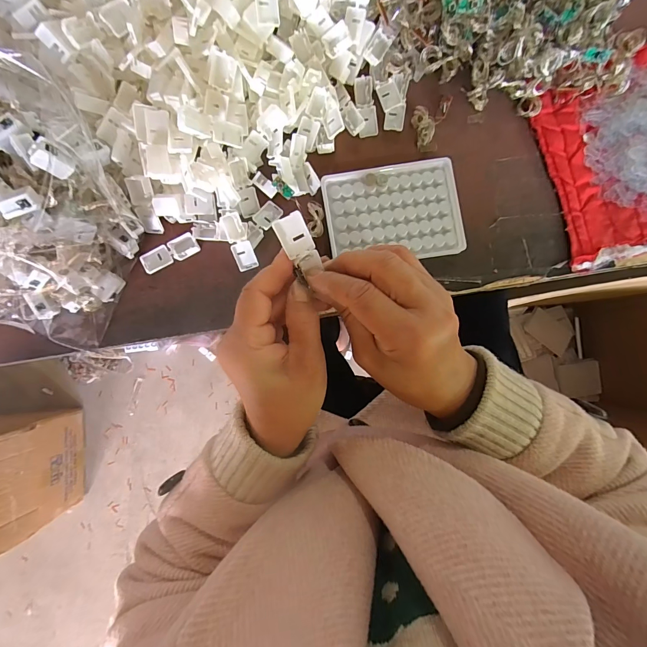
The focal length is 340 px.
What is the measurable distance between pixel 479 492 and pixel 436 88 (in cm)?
38.1

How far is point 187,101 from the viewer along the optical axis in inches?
11.39

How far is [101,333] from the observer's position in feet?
1.142

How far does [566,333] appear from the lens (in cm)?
97.5

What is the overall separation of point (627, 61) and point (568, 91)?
62mm

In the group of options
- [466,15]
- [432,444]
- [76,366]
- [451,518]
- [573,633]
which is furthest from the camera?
[76,366]

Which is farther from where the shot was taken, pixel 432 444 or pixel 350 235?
pixel 350 235

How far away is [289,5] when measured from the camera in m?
0.320

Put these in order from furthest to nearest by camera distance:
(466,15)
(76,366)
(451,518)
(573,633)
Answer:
(76,366)
(466,15)
(451,518)
(573,633)

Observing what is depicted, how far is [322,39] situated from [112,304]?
0.331 m

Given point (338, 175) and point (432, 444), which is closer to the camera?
point (432, 444)

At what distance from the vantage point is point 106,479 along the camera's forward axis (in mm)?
1046

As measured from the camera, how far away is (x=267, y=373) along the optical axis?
0.214 metres

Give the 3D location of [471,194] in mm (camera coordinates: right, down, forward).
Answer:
(154, -134, 358)

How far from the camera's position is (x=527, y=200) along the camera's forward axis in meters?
0.358

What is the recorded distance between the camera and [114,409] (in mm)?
1059

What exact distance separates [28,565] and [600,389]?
5.739 feet

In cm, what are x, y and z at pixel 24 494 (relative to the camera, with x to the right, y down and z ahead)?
(-72.0, 41.2, 82.8)

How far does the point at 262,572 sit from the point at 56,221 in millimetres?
309

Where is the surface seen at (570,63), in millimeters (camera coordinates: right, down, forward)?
(241, -254, 336)

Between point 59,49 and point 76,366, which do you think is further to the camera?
point 76,366

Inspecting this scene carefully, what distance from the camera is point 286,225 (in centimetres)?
21.7

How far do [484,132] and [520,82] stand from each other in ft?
0.172
